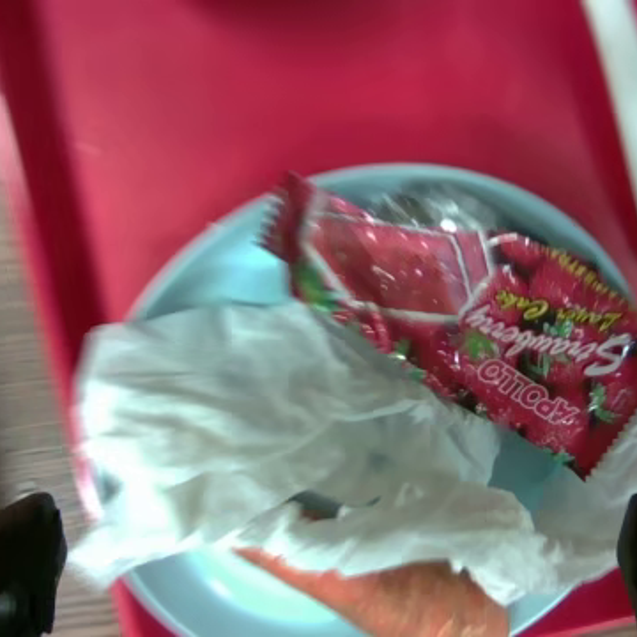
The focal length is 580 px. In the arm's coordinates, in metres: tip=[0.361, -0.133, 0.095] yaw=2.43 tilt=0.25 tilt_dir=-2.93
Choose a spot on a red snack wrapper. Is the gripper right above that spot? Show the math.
Red snack wrapper: at (508, 326)
Spot straight below the gripper: (306, 386)
Offset right in the picture: about 0.065 m
Offset up in the picture: about 0.010 m
Picture right, in the arm's axes = (cos(yaw), sin(yaw)) = (cos(2.43), sin(2.43)) = (-0.757, 0.653)
Picture up, in the arm's axes = (-sin(yaw), cos(yaw)) = (-0.653, -0.757)
Move = offset right * picture right + offset up * picture up = 0.065 * (-0.757, 0.653) + 0.010 * (-0.653, -0.757) = (-0.056, 0.035) m
Goal = tip + move = (0.361, -0.133) + (-0.056, 0.035) = (0.305, -0.098) m
Distance to move = sqrt((-0.056)^2 + 0.035^2) = 0.066 m
Lined up (within 0.02 m)? 0.066 >= 0.02, so no
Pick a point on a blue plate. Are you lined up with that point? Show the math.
Blue plate: at (213, 598)
Spot straight below the gripper: (306, 386)
Offset right in the picture: about -0.031 m
Offset up in the picture: about -0.090 m
Picture right, in the arm's axes = (cos(yaw), sin(yaw)) = (cos(2.43), sin(2.43)) = (-0.757, 0.653)
Picture up, in the arm's axes = (-sin(yaw), cos(yaw)) = (-0.653, -0.757)
Move = offset right * picture right + offset up * picture up = -0.031 * (-0.757, 0.653) + (-0.090) * (-0.653, -0.757) = (0.082, 0.048) m
Goal = tip + move = (0.361, -0.133) + (0.082, 0.048) = (0.443, -0.085) m
Distance to move = sqrt(0.082^2 + 0.048^2) = 0.095 m
Lined up (within 0.02 m)? 0.095 >= 0.02, so no
